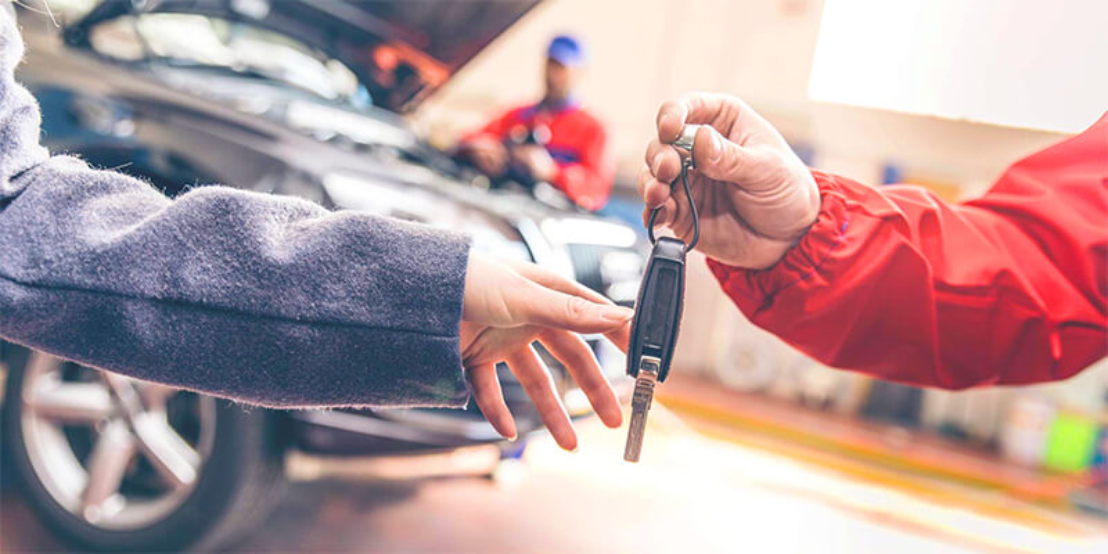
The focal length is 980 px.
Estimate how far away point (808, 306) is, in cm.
66.2
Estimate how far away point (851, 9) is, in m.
0.561
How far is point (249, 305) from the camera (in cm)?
51.8
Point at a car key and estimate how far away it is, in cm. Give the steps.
Pixel: (657, 310)
Endpoints: (629, 460), (693, 125)
Size in the image = √((693 − 629)² + (460 − 125)²) = 341 px
Actual size ≈ 18.1 cm
Distance = focal length × actual size / size in the image = 980 × 18.1 / 341 = 52.0 cm
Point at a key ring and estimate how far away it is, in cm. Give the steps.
Pixel: (684, 183)
Endpoints: (689, 249), (690, 125)
Size in the image = √((690 − 689)² + (249 − 125)²) = 124 px
Actual size ≈ 7.1 cm
Distance = focal length × actual size / size in the image = 980 × 7.1 / 124 = 56.1 cm
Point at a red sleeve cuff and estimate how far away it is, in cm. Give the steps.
Pixel: (795, 256)
Endpoints: (736, 299), (845, 207)
Size in the image = √((845 − 736)² + (299 − 207)²) = 143 px
Actual size ≈ 9.7 cm
Distance = focal length × actual size / size in the image = 980 × 9.7 / 143 = 66.5 cm
